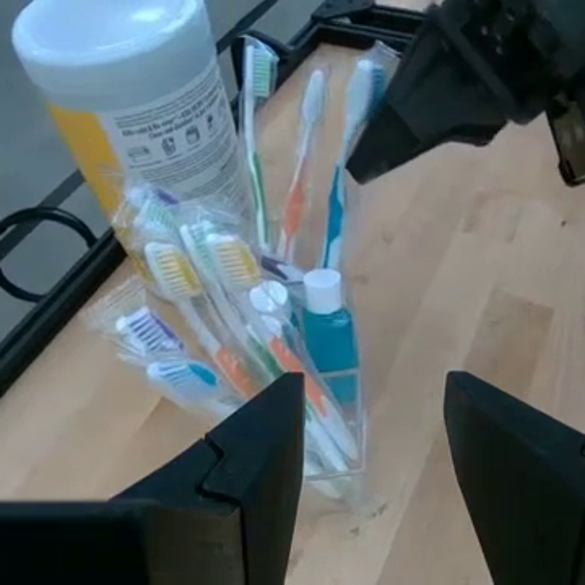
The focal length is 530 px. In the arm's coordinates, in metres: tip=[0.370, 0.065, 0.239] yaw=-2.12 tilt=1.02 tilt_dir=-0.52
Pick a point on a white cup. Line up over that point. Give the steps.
White cup: pixel (116, 82)
Spot straight below the gripper: below the picture
Gap right in the picture ≈ -0.119 m
Gap up in the picture ≈ 0.199 m
Picture right, in the arm's axes = (cos(yaw), sin(yaw)) = (cos(-2.12), sin(-2.12)) = (-0.522, -0.853)
Picture up, in the arm's axes = (-sin(yaw), cos(yaw)) = (0.853, -0.522)
Move = gap right × picture right + gap up × picture up = -0.119 × (-0.522, -0.853) + 0.199 × (0.853, -0.522) = (0.232, -0.002) m
Goal = tip + move = (0.370, 0.065) + (0.232, -0.002) = (0.602, 0.063) m
Distance to move = √(0.232² + (-0.002)²) = 0.232 m
Lined up before moving (within 0.02 m)? 0.232 ≥ 0.02, so no
